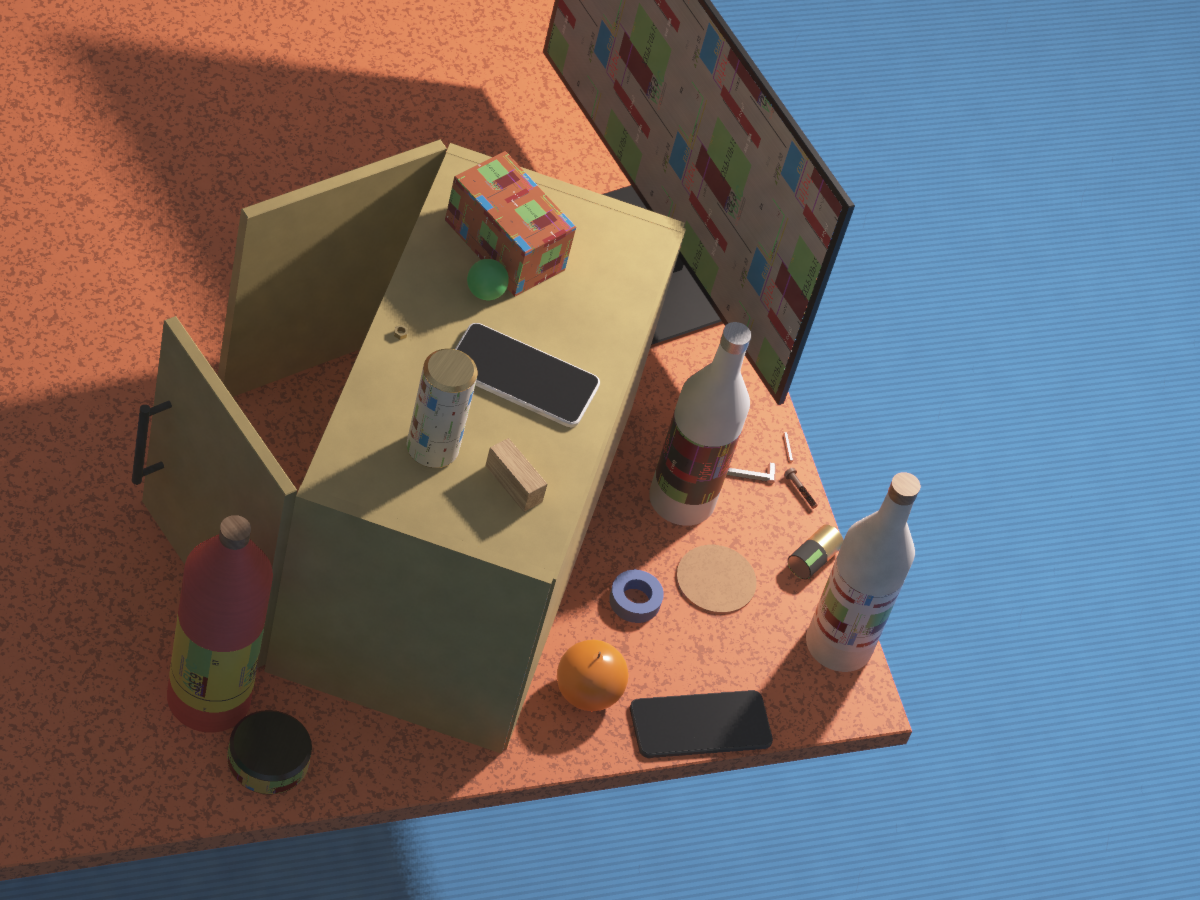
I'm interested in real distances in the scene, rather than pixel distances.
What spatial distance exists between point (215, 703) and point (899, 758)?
1.313m

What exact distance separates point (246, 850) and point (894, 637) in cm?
94.8

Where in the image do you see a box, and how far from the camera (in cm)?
(510, 222), 359.2 cm

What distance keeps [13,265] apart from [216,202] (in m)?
0.254

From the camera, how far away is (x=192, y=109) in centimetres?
412.9

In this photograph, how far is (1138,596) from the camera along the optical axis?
15.926ft

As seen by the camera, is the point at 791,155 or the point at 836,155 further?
the point at 836,155

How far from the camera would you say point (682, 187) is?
3958mm

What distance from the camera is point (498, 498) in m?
3.474

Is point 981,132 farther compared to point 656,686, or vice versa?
point 981,132

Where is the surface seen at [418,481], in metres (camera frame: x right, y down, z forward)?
(-0.180, 0.031, 3.470)

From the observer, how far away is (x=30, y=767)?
357.3 centimetres

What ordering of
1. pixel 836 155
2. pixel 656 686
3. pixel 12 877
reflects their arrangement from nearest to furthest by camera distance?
pixel 12 877 → pixel 656 686 → pixel 836 155

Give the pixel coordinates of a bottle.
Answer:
(219, 629)

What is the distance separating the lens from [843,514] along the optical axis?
4849mm

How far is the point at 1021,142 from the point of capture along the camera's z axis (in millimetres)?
5325

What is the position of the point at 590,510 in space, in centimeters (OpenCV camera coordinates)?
(-1.0, 6.5, 375.2)

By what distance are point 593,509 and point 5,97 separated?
0.871 meters

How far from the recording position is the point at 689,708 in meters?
3.745
